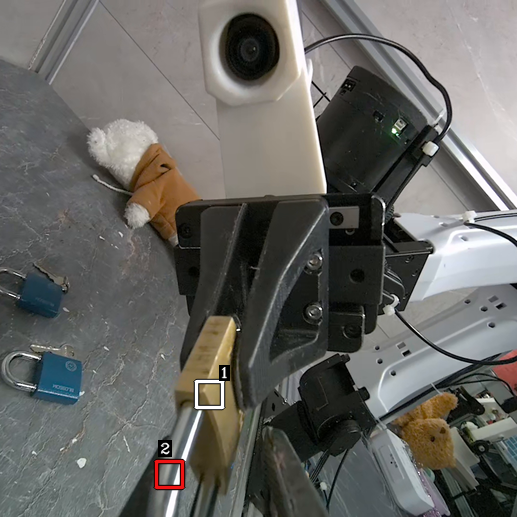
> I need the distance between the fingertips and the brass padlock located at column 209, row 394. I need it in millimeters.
32
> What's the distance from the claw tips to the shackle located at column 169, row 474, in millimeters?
38
